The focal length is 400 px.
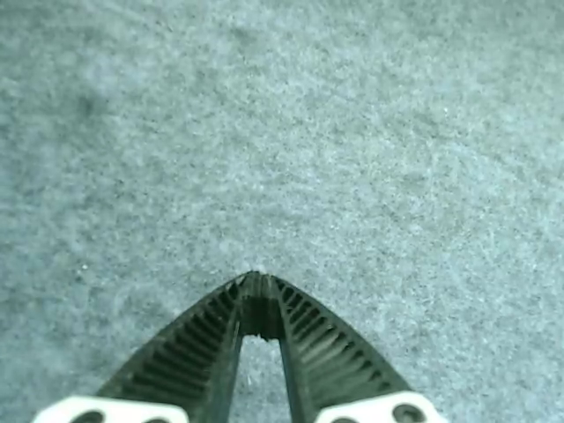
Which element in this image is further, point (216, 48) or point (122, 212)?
point (216, 48)

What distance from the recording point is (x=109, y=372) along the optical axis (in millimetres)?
125

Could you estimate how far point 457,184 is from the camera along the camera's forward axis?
0.580 feet

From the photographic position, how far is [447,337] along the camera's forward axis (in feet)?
0.52

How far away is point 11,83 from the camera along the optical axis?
5.28 inches

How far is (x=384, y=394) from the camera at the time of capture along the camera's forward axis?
3.16 inches

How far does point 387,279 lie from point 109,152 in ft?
0.37

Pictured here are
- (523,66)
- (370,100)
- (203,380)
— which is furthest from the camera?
(523,66)

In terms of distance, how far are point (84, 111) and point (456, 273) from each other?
15.6cm

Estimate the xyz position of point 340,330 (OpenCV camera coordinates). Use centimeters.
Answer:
(1.2, 2.9, 9.9)

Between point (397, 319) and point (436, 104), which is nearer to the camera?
point (397, 319)

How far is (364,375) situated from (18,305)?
106 millimetres

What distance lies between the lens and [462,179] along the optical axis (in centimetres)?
17.8

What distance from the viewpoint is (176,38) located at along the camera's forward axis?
155 mm

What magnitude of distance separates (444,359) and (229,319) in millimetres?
98

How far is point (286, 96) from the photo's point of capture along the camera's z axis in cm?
16.3

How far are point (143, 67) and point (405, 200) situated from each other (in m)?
0.12

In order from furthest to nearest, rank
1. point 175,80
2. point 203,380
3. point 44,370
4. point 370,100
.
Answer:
point 370,100 > point 175,80 > point 44,370 > point 203,380

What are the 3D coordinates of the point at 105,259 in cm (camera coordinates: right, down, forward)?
(-6.1, 1.5, 13.1)

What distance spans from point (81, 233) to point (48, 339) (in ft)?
0.11

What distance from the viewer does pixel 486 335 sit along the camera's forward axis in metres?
0.16

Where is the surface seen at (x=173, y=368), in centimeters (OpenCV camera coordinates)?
(-2.5, 3.3, 8.5)

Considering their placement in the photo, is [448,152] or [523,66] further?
[523,66]
